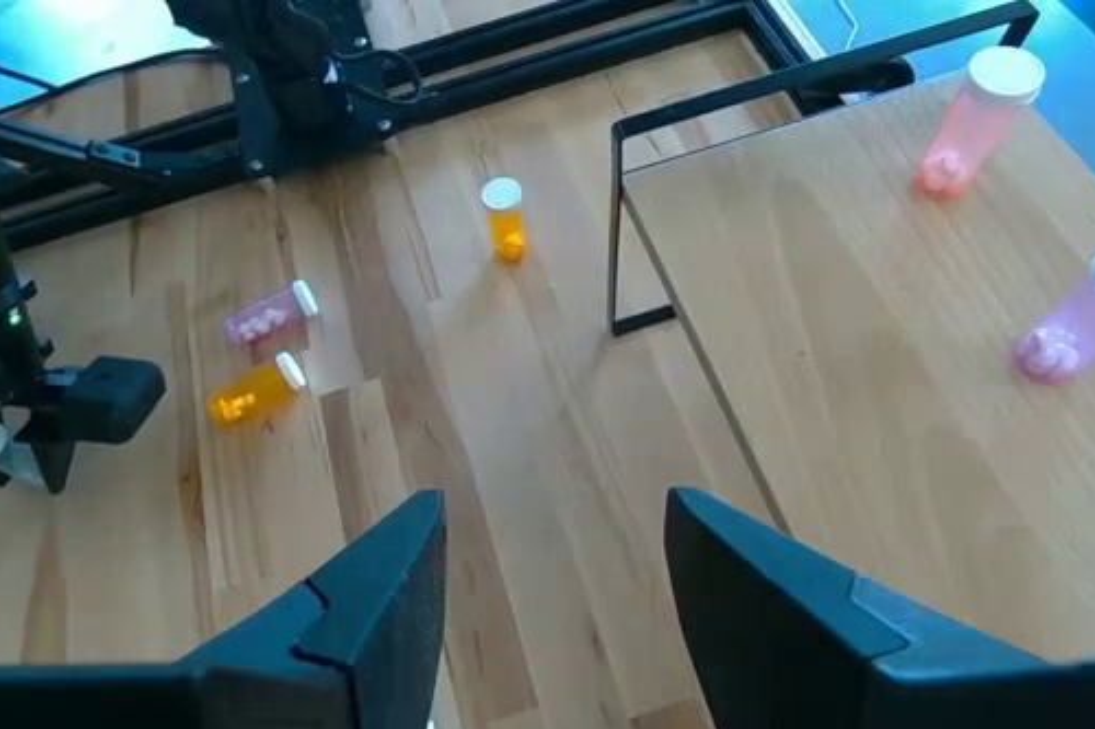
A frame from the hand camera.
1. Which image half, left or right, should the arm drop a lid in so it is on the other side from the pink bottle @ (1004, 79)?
Left.
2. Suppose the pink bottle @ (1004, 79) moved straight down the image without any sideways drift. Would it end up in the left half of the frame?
No.
